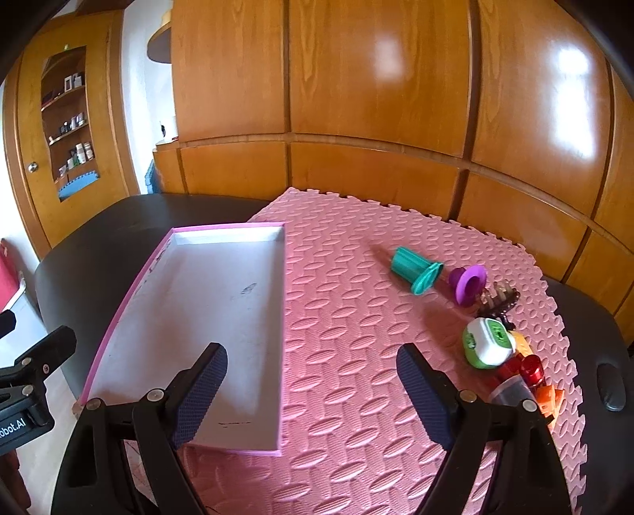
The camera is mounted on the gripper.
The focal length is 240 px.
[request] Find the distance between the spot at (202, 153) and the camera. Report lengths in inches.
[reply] Approx. 22.9 in.
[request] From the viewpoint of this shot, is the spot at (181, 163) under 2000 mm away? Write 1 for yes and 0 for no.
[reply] 1
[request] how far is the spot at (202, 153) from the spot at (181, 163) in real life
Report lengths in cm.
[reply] Approx. 11.3 cm.
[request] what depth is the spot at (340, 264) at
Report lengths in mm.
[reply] Approx. 332 mm.
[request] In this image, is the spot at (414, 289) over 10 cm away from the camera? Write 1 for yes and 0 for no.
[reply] 1
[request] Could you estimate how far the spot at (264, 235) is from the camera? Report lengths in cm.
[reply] Approx. 35.5 cm.
